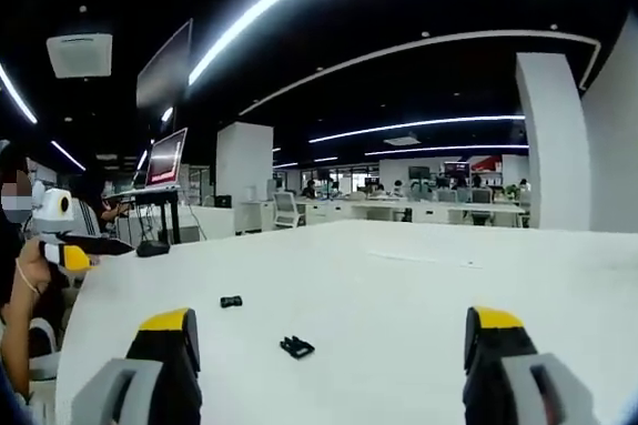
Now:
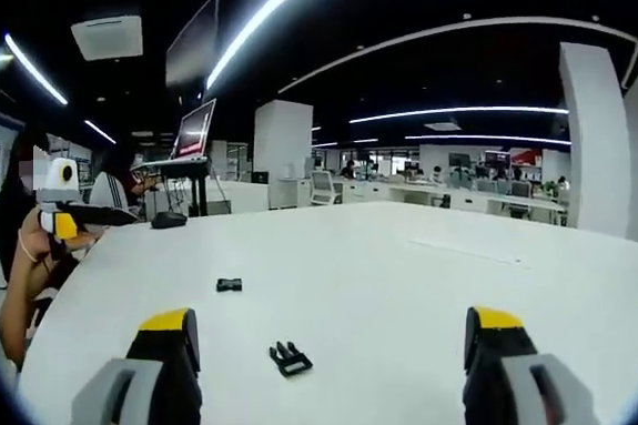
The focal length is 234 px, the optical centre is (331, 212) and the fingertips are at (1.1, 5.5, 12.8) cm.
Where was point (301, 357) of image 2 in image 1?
[305, 345]
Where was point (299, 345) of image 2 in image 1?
[301, 339]
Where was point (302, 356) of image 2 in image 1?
[306, 344]
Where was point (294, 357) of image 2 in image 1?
[300, 345]
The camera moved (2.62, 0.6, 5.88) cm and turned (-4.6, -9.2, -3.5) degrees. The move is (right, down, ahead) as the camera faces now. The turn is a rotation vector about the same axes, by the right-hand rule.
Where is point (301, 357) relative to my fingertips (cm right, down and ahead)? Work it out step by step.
Match in image 1: (305, 345)
Lens distortion: noticeable, but triangulation still works here
Without the rotation = (305, 345) rotated by (4.6, 9.2, 3.5) degrees = (336, 320)
Parallax in y = 320 − 357 = -37 px
Pixels from centre = 320 − 212 = 108 px
Depth = (focal length × move down − pixels from centre × move ahead) / parallax = (234 × 0.6 − 108 × 5.88) / (-37) = (140.4 − 635.04) / (-37) = -494.64 / (-37) = 13.4 cm
Right of the camera ≈ -2.1 cm
Down from the camera ≈ 9.8 cm
From the fingertips = (right, down, depth) − fingertips = (-2.1, 9.8, 13.4) − (1.1, 5.5, 12.8) = (-3.2, 4.3, 0.6) cm
Would closing now pinch that exact spot? no
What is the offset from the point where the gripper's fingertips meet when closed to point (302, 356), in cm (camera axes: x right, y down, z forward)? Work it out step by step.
Match in image 1: (306, 344)
Lens distortion: noticeable, but triangulation still works here
Without the rotation = (306, 344) rotated by (4.6, 9.2, 3.5) degrees = (337, 319)
Parallax in y = 319 − 356 = -37 px
Pixels from centre = 319 − 212 = 107 px
Depth = (focal length × move down − pixels from centre × move ahead) / parallax = (234 × 0.6 − 107 × 5.88) / (-37) = (140.4 − 629.16) / (-37) = -488.76 / (-37) = 13.2 cm
Right of the camera ≈ -1.9 cm
Down from the camera ≈ 9.5 cm
From the fingertips = (right, down, depth) − fingertips = (-1.9, 9.5, 13.2) − (1.1, 5.5, 12.8) = (-3.0, 4.0, 0.4) cm
Would closing now pinch that exact spot? no
